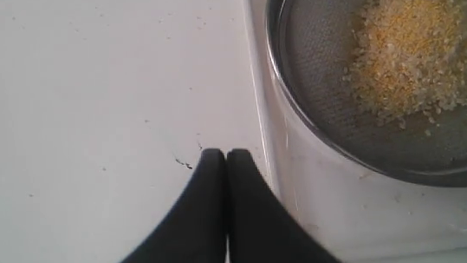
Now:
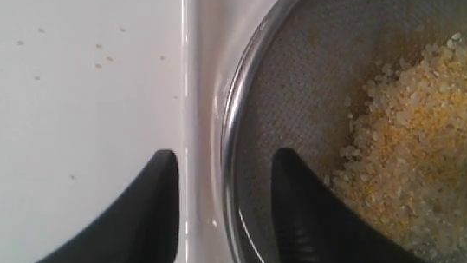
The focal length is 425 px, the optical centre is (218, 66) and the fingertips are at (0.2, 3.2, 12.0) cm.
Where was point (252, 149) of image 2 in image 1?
[294, 62]
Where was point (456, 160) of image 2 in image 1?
[422, 33]
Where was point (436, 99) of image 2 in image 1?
[403, 6]
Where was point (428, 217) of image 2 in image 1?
[421, 79]
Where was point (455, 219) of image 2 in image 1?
[441, 78]
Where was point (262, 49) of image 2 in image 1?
[290, 6]
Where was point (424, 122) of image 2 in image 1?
[398, 19]
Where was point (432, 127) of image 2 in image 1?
[403, 20]
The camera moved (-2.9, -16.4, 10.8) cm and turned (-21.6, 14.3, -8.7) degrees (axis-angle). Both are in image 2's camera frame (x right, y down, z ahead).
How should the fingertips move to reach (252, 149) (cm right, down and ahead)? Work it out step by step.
Match in image 1: (294, 62)
Lens distortion: small
Without the rotation = (294, 62) rotated by (21.6, -14.3, 8.7) degrees = (200, -101)
Shift in y = -101 - 149 = -250 px
Pixels from centre = -101 - 66 = -167 px
Depth = (focal length * move down - pixels from centre * move ahead) / shift = (425 * (-16.4) - (-167) * 10.8) / (-250) = (-6970 - (-1803.6)) / (-250) = -5166.4 / (-250) = 20.7 cm
Right of the camera = (x - centre x) * depth / focal length = (252 - 218) * 20.7 / 425 = 1.7 cm
Down from the camera = (y - centre y) * depth / focal length = (149 - 66) * 20.7 / 425 = 4.0 cm
From the fingertips = (right, down, depth) - fingertips = (1.7, 4.0, 20.7) - (0.2, 3.2, 12.0) = (1.5, 0.8, 8.7) cm
Would the fingertips close on that exact spot? no
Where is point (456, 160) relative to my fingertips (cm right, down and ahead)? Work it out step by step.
Match in image 1: (422, 33)
Lens distortion: small
Without the rotation = (422, 33) rotated by (21.6, -14.3, 8.7) degrees = (329, -106)
Shift in y = -106 - 160 = -266 px
Pixels from centre = -106 - 66 = -172 px
Depth = (focal length * move down - pixels from centre * move ahead) / shift = (425 * (-16.4) - (-172) * 10.8) / (-266) = (-6970 - (-1857.6)) / (-266) = -5112.4 / (-266) = 19.2 cm
Right of the camera ≈ 10.6 cm
Down from the camera ≈ 4.2 cm
From the fingertips = (right, down, depth) - fingertips = (10.6, 4.2, 19.2) - (0.2, 3.2, 12.0) = (10.4, 1.0, 7.2) cm
Would the fingertips close on that exact spot? no
